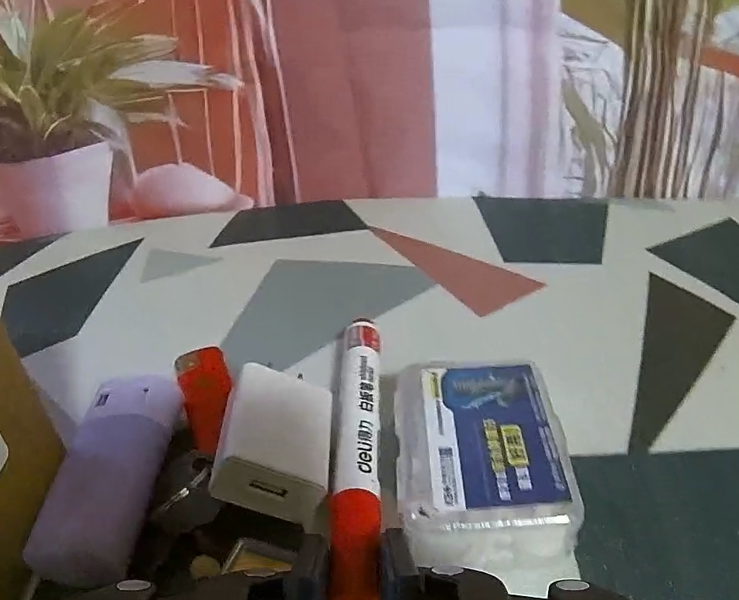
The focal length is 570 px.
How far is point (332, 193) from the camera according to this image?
468mm

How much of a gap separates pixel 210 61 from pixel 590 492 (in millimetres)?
391

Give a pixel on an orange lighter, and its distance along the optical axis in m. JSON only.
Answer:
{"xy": [204, 396], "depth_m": 0.236}

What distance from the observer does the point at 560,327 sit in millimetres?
284

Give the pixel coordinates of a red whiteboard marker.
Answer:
(357,458)

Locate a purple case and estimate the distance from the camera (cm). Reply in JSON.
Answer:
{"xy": [102, 481], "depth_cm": 18.4}

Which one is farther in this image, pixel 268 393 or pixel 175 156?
pixel 175 156

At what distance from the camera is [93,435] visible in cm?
20.2

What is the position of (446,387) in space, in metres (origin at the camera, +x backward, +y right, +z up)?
(-0.204, 0.027, -0.031)

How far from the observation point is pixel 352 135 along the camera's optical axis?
0.44 metres

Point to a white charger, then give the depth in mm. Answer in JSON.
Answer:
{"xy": [276, 446], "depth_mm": 185}

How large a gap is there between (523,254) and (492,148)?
121 millimetres

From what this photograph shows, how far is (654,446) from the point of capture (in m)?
0.21

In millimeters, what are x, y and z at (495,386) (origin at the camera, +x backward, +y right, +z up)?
(-202, 45, -30)

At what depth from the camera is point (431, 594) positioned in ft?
0.29

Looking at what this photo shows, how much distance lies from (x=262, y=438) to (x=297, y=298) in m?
0.15

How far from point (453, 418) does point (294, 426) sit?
0.05 meters

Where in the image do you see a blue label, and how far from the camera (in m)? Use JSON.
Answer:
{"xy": [485, 450], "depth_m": 0.176}

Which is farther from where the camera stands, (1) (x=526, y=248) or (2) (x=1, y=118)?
(2) (x=1, y=118)

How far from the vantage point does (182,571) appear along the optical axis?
0.553 ft

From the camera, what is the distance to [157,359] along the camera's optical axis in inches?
11.24

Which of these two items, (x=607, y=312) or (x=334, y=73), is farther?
(x=334, y=73)
